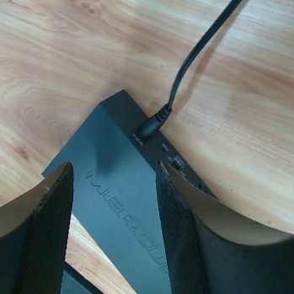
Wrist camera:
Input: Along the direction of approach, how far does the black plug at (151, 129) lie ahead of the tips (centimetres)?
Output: 3.2
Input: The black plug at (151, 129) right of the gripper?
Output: Yep
